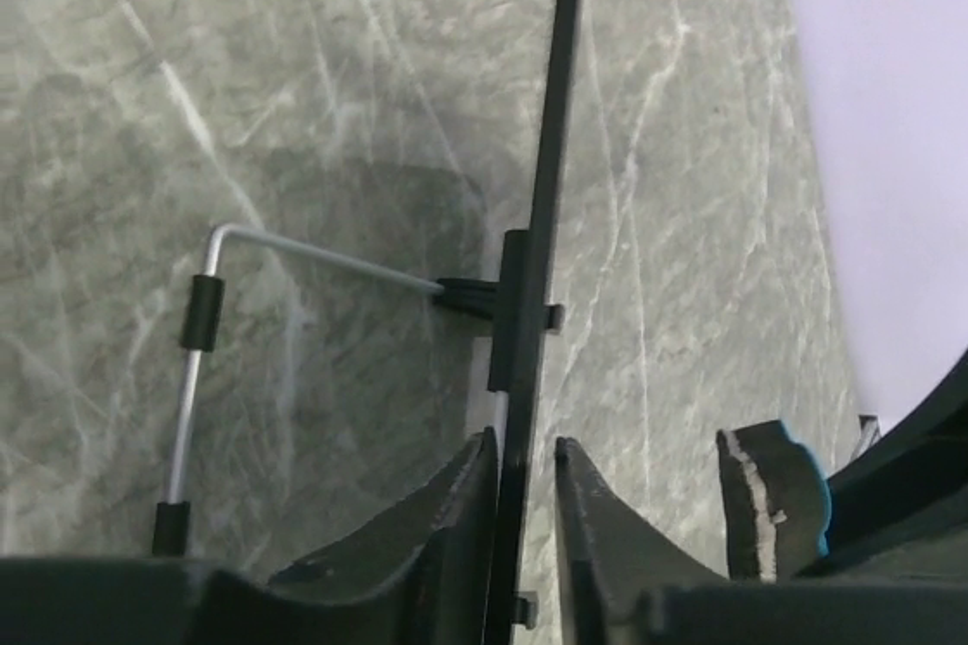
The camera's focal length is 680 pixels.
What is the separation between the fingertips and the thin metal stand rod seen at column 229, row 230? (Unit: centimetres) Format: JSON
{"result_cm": 16.1}

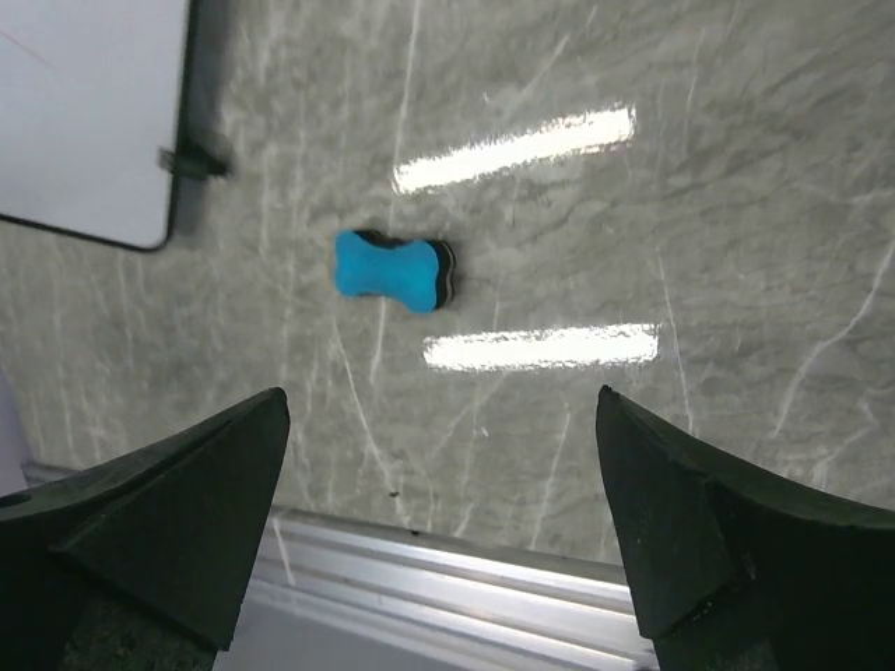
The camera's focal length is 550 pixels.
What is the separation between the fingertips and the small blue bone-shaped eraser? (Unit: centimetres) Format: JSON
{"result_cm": 15.3}

